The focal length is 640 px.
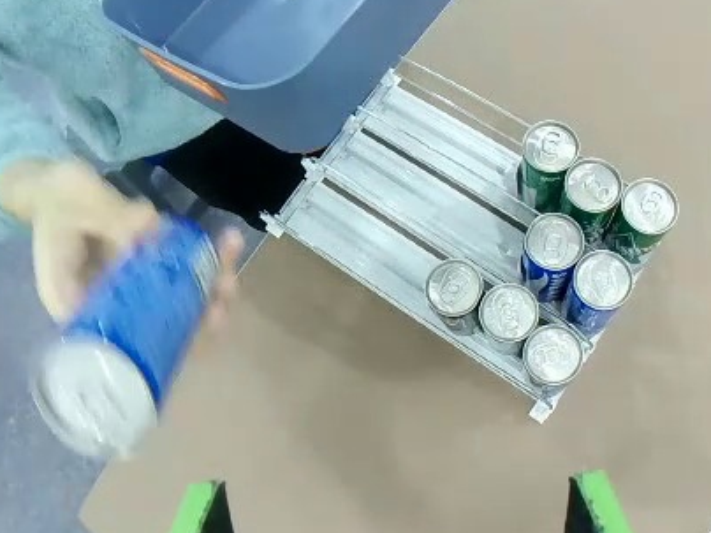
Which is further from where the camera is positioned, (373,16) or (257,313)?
(257,313)

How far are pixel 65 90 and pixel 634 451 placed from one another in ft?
2.260

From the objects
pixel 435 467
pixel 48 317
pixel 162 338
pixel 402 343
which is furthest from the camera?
pixel 48 317

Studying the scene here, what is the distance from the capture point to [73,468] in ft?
5.543

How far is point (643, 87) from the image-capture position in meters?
0.680

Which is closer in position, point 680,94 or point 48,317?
point 680,94

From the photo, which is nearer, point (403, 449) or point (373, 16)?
point (373, 16)

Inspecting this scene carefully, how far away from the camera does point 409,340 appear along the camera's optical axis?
26.40 inches

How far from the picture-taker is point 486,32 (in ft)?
2.438

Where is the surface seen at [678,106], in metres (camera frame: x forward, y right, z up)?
(0.664, 0.377, 0.193)

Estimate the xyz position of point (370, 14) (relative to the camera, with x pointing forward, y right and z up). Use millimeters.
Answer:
(400, 8, 168)

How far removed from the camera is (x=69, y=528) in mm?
1639

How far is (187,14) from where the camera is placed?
515 millimetres

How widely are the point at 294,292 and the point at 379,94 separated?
10.18 inches

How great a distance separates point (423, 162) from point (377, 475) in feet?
1.153

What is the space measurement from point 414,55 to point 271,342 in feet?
1.275

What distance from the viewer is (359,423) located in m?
0.661

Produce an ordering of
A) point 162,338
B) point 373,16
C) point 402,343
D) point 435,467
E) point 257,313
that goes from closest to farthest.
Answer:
1. point 162,338
2. point 373,16
3. point 435,467
4. point 402,343
5. point 257,313

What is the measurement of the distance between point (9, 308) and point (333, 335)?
64.79 inches

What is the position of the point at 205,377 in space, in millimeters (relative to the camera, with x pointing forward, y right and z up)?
(716, -176, -127)

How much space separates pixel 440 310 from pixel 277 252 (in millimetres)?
256

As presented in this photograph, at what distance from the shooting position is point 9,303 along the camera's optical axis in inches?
74.67

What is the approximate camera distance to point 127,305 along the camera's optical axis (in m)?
0.259
